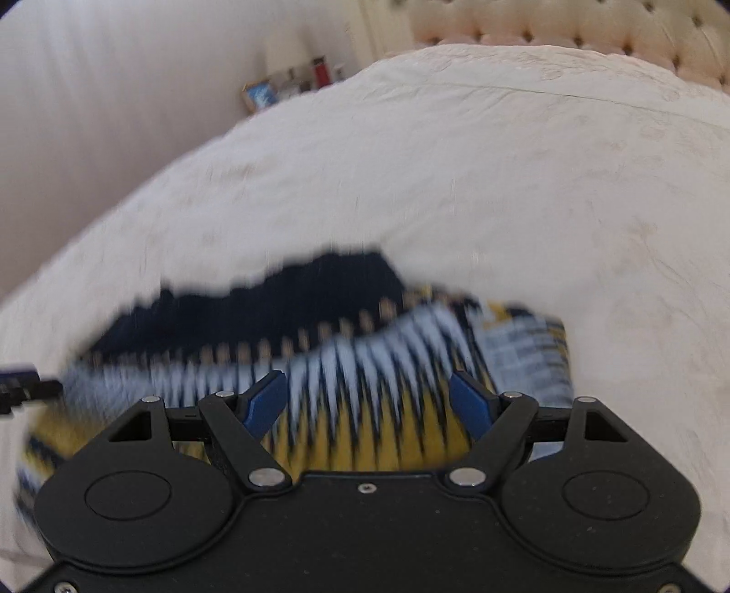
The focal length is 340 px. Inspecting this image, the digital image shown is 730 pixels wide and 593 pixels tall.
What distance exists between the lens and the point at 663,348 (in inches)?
5.38

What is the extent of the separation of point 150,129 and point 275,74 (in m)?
0.57

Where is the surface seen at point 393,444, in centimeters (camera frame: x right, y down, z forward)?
(1.0, 6.2, 14.2)

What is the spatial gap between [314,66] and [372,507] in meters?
1.54

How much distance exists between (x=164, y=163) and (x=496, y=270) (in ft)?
4.70

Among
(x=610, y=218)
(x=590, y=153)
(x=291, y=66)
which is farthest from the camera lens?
(x=291, y=66)

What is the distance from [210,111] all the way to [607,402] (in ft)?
5.17

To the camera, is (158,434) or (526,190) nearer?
(158,434)

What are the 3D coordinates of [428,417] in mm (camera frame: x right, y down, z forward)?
(26, 51, 147)

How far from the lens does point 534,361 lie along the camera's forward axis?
5.98 inches

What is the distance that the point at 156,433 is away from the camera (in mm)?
68

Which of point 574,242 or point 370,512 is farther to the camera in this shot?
point 574,242

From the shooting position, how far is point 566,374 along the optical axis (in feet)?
0.47

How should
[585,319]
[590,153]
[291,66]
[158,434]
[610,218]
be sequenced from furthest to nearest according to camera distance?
[291,66] > [590,153] > [610,218] > [585,319] > [158,434]

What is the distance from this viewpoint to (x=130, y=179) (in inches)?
41.79

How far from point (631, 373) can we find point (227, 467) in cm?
17.9

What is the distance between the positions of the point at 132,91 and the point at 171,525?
1.54 m

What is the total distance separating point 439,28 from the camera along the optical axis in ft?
2.49

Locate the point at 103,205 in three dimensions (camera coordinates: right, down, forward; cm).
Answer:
(-108.3, -40.5, 101.6)

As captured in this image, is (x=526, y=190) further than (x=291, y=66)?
No

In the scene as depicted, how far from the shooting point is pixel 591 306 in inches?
6.81

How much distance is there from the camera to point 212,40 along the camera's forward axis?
997mm

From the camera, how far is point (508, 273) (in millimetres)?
211
